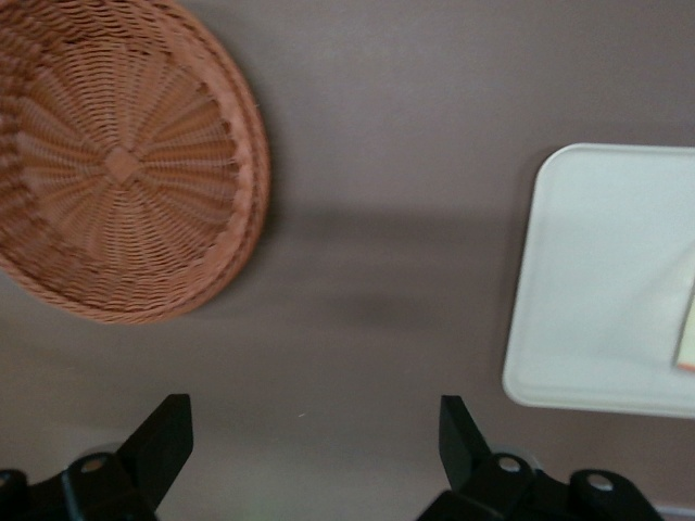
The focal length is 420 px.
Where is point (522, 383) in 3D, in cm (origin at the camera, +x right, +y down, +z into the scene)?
(18.2, 12.4, 44.3)

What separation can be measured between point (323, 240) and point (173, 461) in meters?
0.298

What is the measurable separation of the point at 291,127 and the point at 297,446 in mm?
359

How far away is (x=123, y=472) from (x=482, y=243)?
0.361m

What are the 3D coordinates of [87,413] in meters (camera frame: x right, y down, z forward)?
(-0.319, 0.178, 0.507)

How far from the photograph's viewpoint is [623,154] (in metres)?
0.369

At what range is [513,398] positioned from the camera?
0.454m

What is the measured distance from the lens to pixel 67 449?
0.528 meters

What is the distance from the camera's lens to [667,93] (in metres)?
0.354

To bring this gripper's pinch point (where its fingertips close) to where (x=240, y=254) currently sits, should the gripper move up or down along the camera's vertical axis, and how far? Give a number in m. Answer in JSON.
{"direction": "up", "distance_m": 0.063}

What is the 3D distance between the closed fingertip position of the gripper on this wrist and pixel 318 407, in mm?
333

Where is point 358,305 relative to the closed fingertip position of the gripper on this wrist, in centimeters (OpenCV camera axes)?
(2.1, -1.2, 27.2)

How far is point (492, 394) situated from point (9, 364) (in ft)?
1.830

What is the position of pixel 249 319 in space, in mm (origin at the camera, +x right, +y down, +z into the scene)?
(-108, 57, 450)

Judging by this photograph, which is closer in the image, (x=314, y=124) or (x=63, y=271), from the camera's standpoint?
(x=314, y=124)

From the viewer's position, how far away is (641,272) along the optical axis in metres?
0.399

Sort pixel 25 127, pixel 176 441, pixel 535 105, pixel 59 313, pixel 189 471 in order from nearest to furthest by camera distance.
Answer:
pixel 176 441 < pixel 535 105 < pixel 25 127 < pixel 59 313 < pixel 189 471

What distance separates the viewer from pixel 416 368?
0.452 m

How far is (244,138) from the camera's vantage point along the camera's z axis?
35.3cm

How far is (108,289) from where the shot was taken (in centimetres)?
41.6

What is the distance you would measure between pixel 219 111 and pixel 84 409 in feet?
1.301

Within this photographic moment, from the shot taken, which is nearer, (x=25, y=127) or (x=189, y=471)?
(x=25, y=127)

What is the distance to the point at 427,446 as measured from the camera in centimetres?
48.2

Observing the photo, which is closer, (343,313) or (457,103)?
(457,103)

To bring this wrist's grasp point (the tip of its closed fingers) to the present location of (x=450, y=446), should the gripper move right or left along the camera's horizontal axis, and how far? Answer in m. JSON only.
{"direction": "right", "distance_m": 0.043}

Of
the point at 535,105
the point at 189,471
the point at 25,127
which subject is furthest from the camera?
the point at 189,471

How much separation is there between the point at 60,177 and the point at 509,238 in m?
0.436
